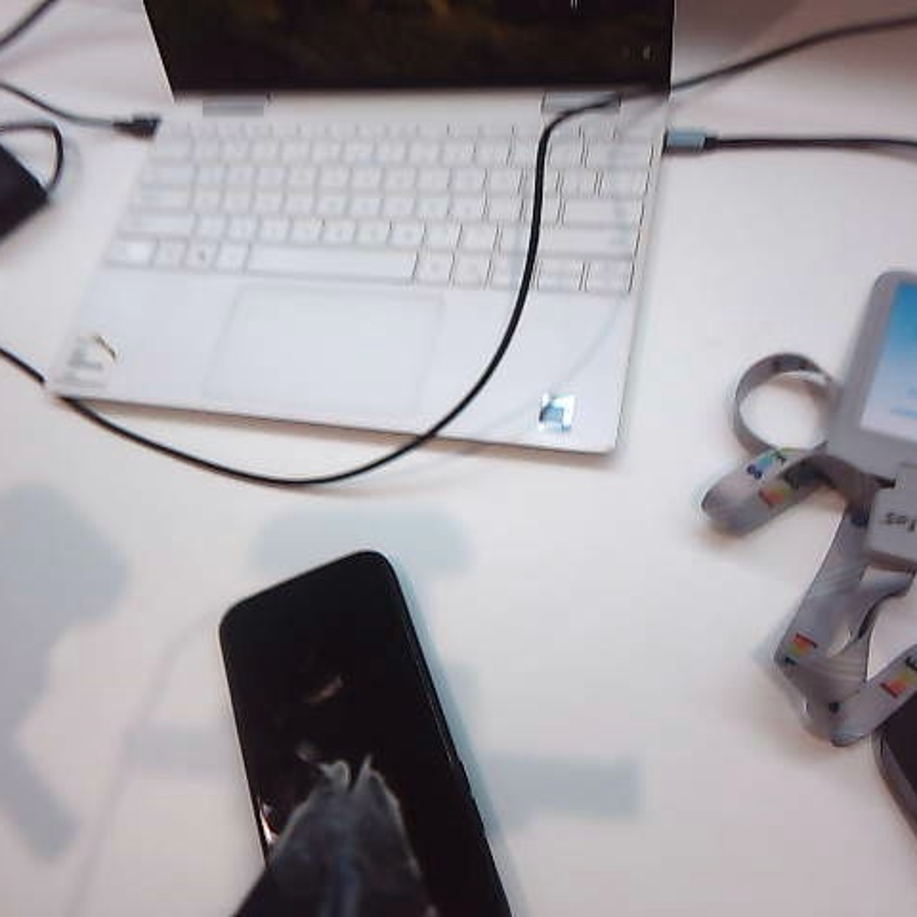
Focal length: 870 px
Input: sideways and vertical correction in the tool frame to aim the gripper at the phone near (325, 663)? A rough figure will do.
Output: Left 4 cm, then down 18 cm
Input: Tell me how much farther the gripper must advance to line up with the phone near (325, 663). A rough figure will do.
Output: About 20 cm
